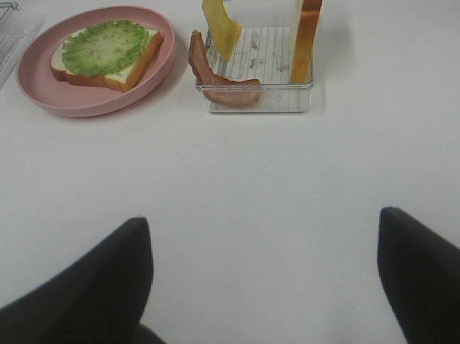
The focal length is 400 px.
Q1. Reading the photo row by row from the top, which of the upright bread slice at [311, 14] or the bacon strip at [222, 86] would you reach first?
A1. The upright bread slice

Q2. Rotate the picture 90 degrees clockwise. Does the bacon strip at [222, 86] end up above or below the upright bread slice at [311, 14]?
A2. Above

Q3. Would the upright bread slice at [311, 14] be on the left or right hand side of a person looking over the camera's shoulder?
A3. Right

